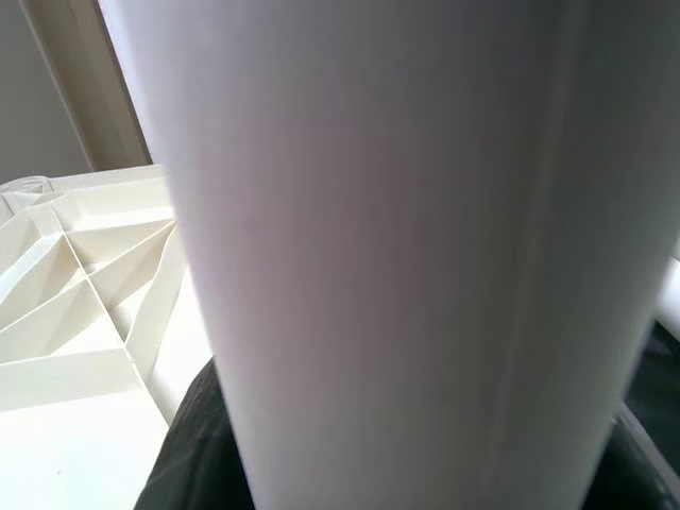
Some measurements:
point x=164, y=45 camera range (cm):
4.5
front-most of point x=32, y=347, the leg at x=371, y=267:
leg at x=371, y=267
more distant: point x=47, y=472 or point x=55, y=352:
point x=55, y=352
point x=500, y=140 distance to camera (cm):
4.2
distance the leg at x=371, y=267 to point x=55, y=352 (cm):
32.1
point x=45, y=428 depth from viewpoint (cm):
23.7
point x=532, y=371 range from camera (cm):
5.5
